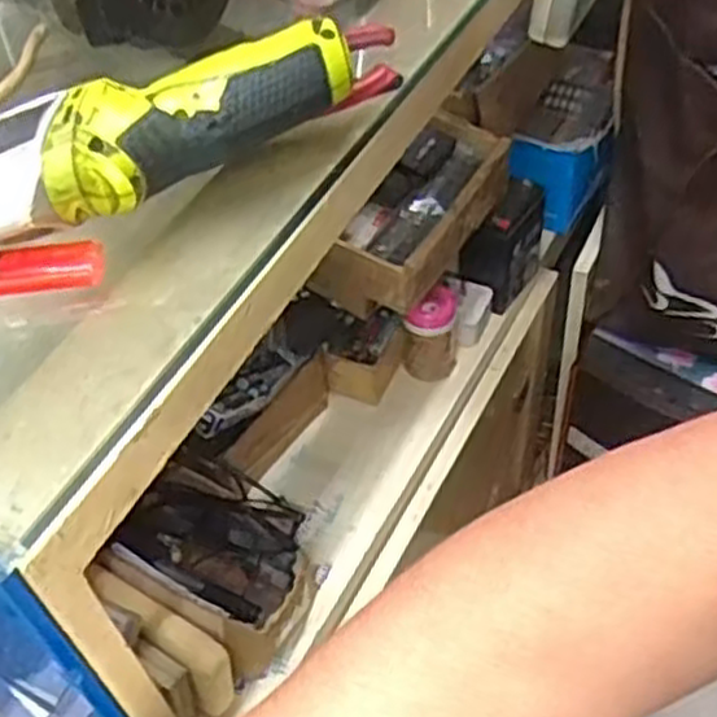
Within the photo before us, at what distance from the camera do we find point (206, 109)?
383mm

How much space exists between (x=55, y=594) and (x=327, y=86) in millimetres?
237

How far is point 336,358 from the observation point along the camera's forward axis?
2.560ft

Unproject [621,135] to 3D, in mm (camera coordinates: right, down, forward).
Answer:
(262, -222, 934)

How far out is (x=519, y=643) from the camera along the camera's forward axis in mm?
302

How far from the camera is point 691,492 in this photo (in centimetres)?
29.3

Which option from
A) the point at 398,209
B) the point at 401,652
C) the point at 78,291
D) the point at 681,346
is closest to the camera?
the point at 401,652

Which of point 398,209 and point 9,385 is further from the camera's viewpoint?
point 398,209

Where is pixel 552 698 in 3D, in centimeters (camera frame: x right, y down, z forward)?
(6.6, 11.5, 30.5)

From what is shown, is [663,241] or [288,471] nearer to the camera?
[288,471]

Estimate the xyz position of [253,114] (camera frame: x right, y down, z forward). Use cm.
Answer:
(-4.4, -10.1, 38.7)

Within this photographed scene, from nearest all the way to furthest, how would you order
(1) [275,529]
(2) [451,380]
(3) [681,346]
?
(1) [275,529] < (2) [451,380] < (3) [681,346]

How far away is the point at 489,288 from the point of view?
33.95 inches

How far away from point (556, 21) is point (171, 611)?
0.46 metres

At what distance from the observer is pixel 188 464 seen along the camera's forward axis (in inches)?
26.66

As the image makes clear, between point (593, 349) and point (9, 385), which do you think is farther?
point (593, 349)

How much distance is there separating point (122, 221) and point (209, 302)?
54 millimetres

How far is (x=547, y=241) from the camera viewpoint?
3.204 ft

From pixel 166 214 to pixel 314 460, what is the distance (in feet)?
1.33

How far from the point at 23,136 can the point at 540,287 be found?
0.66 m

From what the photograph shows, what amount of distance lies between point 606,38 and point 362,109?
0.86m

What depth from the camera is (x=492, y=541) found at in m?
0.32

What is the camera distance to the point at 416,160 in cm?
75.4
